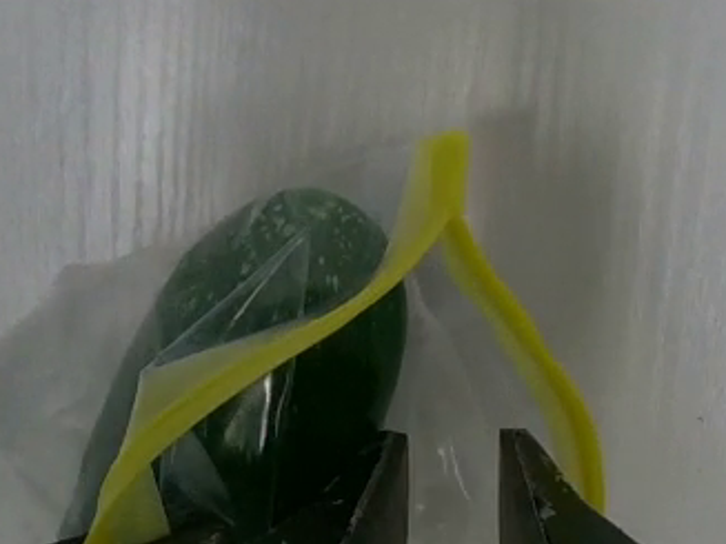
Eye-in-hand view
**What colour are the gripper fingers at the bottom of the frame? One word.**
Black

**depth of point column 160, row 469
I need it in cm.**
12.4 cm.

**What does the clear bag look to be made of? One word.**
Plastic

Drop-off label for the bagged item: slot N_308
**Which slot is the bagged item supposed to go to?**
Slot N_308

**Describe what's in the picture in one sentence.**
A dark green, speckled, rounded object sits in a clear bag with a yellow strip along its opening, on a pale surface with black gripper fingers at the bottom edge.

